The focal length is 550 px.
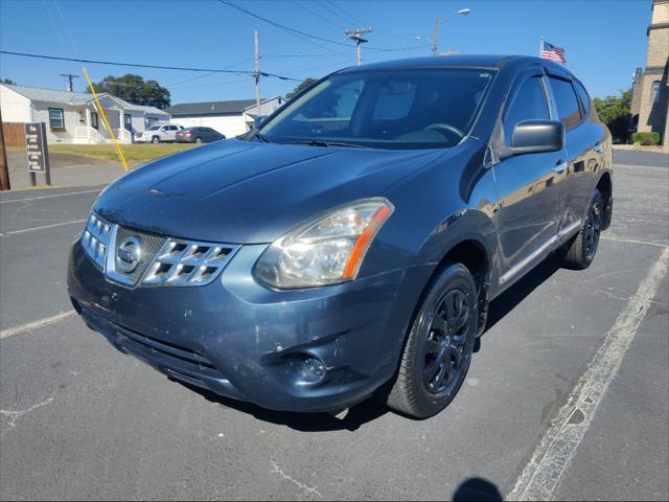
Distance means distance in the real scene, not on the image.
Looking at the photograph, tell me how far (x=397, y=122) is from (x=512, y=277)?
1.21 meters

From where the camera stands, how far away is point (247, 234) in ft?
7.19

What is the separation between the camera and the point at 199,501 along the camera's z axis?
7.32 ft

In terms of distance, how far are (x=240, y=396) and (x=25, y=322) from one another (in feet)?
8.85

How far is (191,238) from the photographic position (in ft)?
7.41

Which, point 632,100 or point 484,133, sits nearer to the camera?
point 484,133

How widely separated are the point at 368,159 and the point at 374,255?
2.42 feet

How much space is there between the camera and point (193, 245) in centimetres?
225

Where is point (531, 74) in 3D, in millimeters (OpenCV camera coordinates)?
(1366, -1221, 3848)

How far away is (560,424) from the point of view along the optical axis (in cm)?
277

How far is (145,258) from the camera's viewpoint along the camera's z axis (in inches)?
92.9

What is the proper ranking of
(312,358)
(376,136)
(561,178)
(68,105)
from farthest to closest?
(68,105)
(561,178)
(376,136)
(312,358)

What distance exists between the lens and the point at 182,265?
2240 mm

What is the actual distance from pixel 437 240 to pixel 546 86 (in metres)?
2.32

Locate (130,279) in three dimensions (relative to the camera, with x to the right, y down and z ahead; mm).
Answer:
(-879, 124, 2387)

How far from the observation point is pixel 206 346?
2162 mm

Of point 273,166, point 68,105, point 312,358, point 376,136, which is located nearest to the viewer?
point 312,358

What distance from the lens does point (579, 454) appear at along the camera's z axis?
2516 millimetres

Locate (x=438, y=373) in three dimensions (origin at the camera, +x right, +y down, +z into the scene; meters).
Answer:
(0.52, 0.61, 2.75)

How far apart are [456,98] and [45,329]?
326 cm

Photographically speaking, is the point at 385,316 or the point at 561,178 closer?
the point at 385,316

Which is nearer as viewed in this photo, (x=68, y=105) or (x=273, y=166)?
(x=273, y=166)

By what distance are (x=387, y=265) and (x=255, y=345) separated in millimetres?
608
